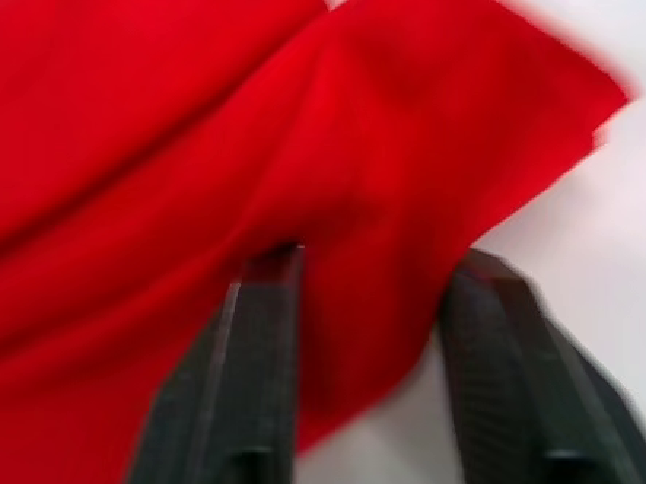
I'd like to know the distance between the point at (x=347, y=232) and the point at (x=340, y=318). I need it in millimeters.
14
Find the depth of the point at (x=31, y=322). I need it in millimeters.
109
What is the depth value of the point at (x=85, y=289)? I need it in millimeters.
107
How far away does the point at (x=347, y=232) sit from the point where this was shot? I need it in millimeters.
92
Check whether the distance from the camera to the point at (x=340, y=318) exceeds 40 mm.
yes
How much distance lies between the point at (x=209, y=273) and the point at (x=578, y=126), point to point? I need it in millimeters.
65
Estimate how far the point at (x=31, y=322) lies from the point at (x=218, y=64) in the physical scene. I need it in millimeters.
61
